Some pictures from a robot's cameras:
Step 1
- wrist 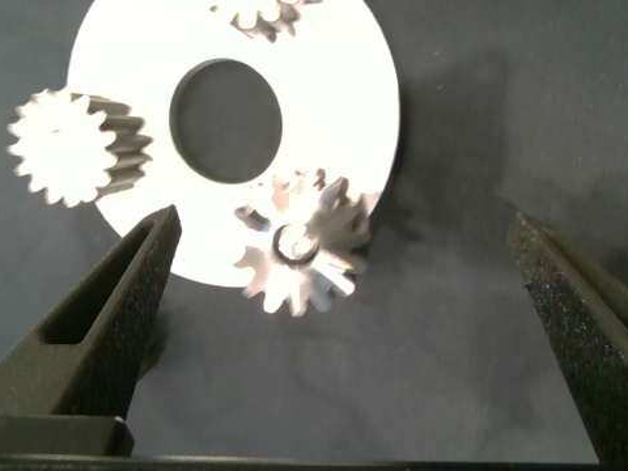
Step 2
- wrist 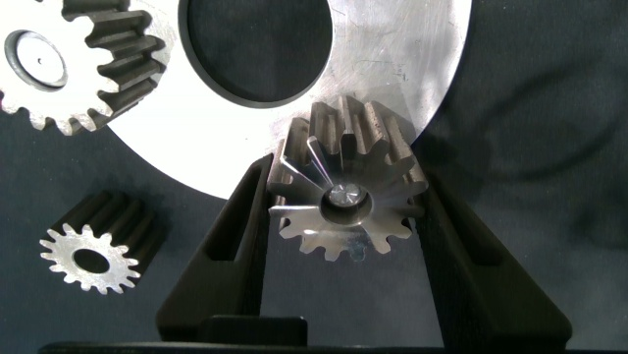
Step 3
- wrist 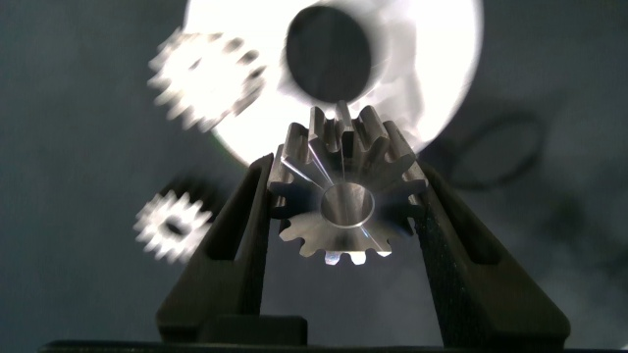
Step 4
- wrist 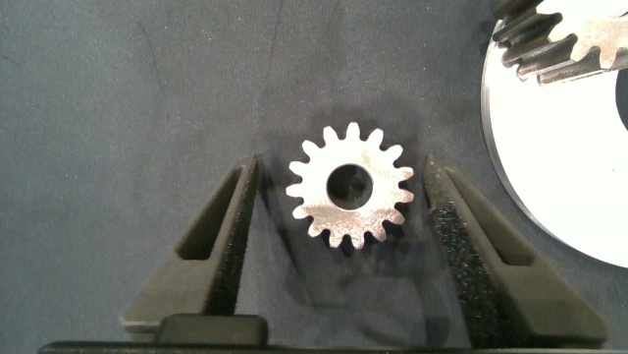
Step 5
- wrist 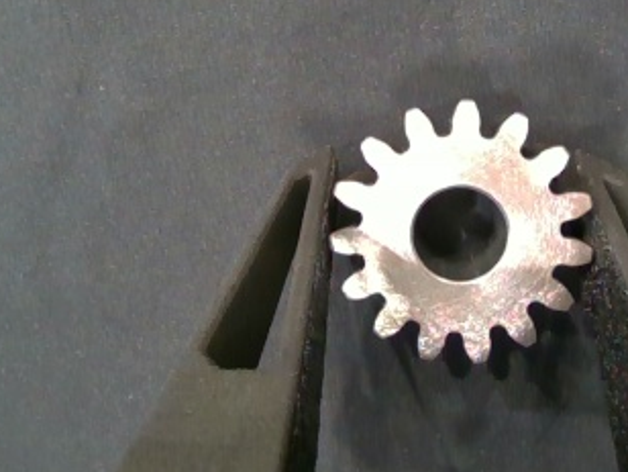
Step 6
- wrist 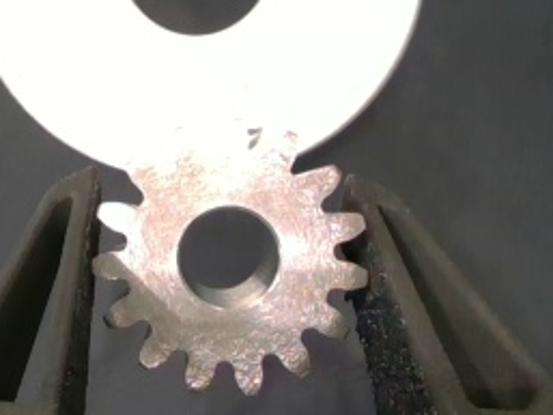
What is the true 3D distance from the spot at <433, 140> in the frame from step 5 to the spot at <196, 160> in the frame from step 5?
Approx. 55 millimetres.
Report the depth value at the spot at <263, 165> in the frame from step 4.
Approx. 132 millimetres.
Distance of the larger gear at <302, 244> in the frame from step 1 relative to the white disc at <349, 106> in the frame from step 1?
Approx. 57 millimetres.
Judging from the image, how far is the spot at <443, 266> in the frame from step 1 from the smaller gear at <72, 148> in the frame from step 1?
Approx. 152 millimetres.
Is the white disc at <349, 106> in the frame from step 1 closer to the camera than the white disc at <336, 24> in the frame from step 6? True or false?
True.
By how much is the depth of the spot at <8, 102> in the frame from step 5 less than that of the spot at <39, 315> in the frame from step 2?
57 millimetres.
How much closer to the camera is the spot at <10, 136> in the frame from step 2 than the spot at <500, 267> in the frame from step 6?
100 millimetres.
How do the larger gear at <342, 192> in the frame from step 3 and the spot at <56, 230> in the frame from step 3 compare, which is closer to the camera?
The larger gear at <342, 192> in the frame from step 3.
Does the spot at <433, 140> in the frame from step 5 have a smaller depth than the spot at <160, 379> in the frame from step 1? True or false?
True.
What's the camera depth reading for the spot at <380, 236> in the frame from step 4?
Approx. 108 millimetres.
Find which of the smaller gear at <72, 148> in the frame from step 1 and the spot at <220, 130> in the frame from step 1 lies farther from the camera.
The spot at <220, 130> in the frame from step 1.
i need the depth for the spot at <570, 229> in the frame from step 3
Approx. 200 millimetres.
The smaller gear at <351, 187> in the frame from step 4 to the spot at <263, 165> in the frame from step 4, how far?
Approx. 37 millimetres.
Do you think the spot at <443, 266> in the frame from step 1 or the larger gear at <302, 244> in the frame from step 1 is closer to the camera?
The larger gear at <302, 244> in the frame from step 1.
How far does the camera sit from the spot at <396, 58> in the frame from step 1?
Approx. 163 millimetres.
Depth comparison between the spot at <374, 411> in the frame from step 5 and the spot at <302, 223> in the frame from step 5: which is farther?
The spot at <374, 411> in the frame from step 5.
